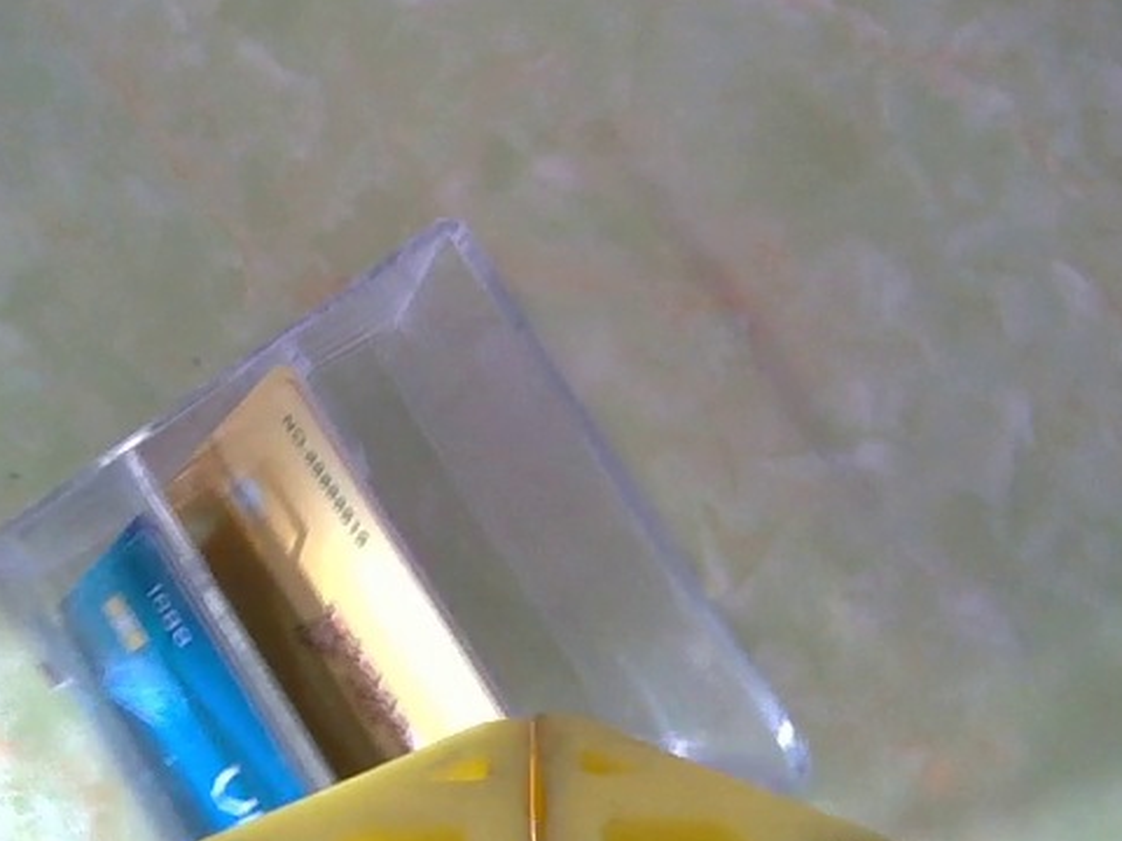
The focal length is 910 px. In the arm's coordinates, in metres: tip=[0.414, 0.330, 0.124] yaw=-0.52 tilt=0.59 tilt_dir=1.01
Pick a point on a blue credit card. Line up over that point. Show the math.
Blue credit card: at (164, 673)
Spot straight below the gripper: (519, 651)
Offset right in the picture ≈ -0.066 m
Offset up in the picture ≈ 0.000 m
Picture right, in the arm's axes = (cos(yaw), sin(yaw)) = (cos(-0.52), sin(-0.52)) = (0.868, -0.497)
Picture up, in the arm's axes = (-sin(yaw), cos(yaw)) = (0.497, 0.868)
Move = offset right × picture right + offset up × picture up = -0.066 × (0.868, -0.497) + 0.000 × (0.497, 0.868) = (-0.057, 0.033) m
New position = tip + move = (0.414, 0.330) + (-0.057, 0.033) = (0.357, 0.363) m
Distance to move = √((-0.057)² + 0.033²) = 0.066 m
Lined up already (within 0.02 m)? 0.066 ≥ 0.02, so no
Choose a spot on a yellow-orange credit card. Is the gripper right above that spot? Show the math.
Yellow-orange credit card: at (340, 615)
Spot straight below the gripper: (519, 651)
Offset right in the picture ≈ -0.032 m
Offset up in the picture ≈ 0.011 m
Picture right, in the arm's axes = (cos(yaw), sin(yaw)) = (cos(-0.52), sin(-0.52)) = (0.868, -0.497)
Picture up, in the arm's axes = (-sin(yaw), cos(yaw)) = (0.497, 0.868)
Move = offset right × picture right + offset up × picture up = -0.032 × (0.868, -0.497) + 0.011 × (0.497, 0.868) = (-0.022, 0.025) m
New position = tip + move = (0.414, 0.330) + (-0.022, 0.025) = (0.392, 0.355) m
Distance to move = √((-0.022)² + 0.025²) = 0.033 m
Lined up (within 0.02 m)? 0.033 ≥ 0.02, so no
